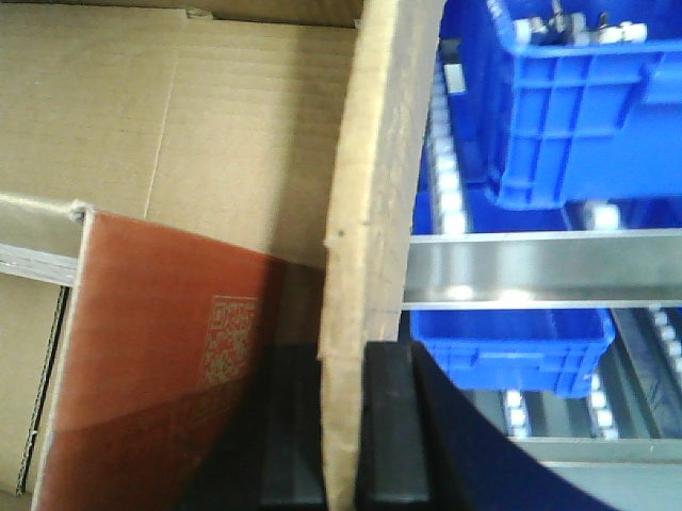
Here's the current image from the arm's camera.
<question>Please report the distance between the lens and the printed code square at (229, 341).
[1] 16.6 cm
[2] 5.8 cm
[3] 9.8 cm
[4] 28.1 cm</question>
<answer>1</answer>
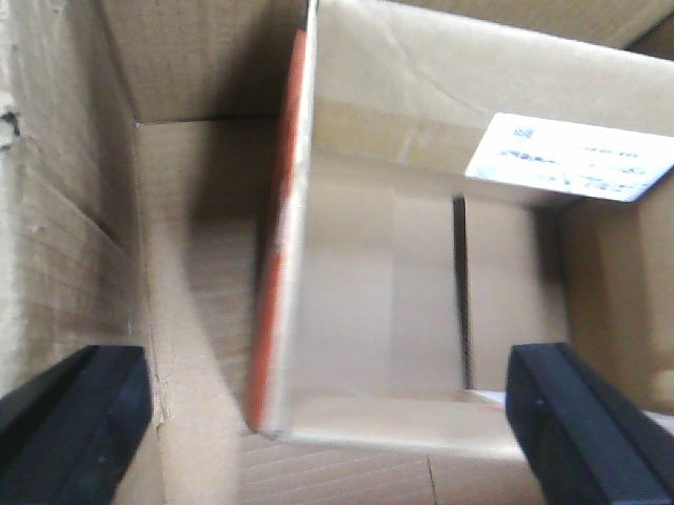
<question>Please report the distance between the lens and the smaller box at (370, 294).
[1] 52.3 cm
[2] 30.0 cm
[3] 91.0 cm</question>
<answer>2</answer>
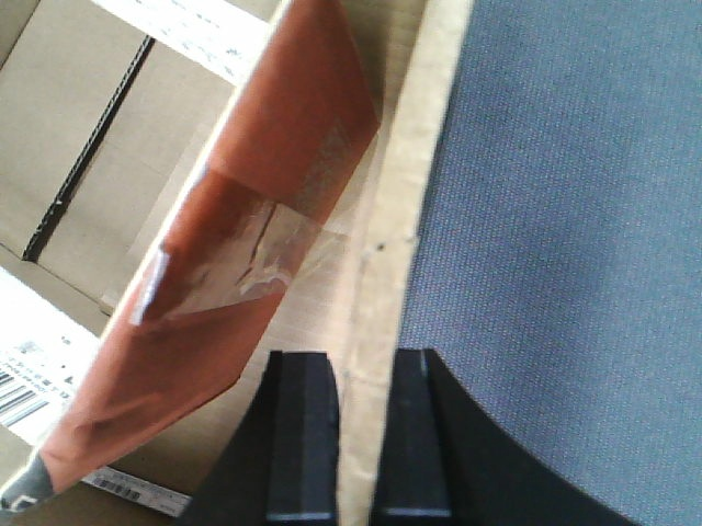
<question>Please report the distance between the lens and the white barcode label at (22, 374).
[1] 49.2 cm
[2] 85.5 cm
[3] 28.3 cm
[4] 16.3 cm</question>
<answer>4</answer>
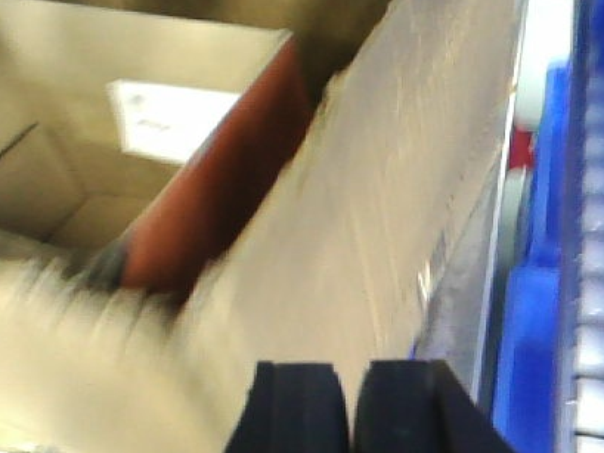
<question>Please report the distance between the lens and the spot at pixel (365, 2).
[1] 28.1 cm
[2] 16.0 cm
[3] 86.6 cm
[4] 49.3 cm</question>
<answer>4</answer>
